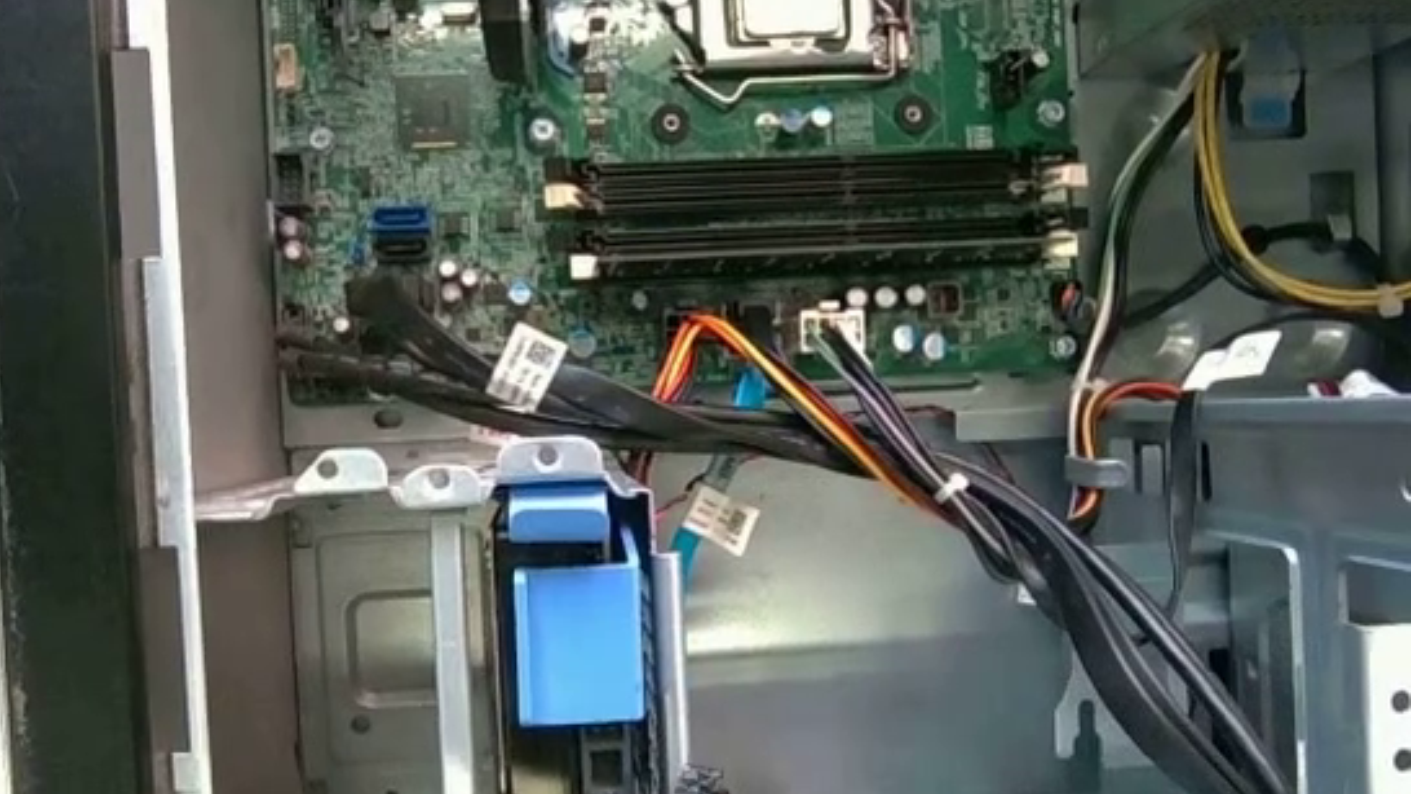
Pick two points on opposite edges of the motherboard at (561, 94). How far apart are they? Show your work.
Actual span ≈ 24.4 cm
Edges: (272, 94), (1068, 94)
Apparent span = 1068 - 272 = 796 px
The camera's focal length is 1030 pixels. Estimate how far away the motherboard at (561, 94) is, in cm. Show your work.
Distance = focal length × actual span / apparent span = 1030 × 24.4 / 796 = 31.6 cm
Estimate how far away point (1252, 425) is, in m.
0.241
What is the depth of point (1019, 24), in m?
0.316
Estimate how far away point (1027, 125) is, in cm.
31.6
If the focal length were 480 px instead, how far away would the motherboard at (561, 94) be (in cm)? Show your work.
Distance = focal length × actual span / apparent span = 480 × 24.4 / 796 = 14.7 cm
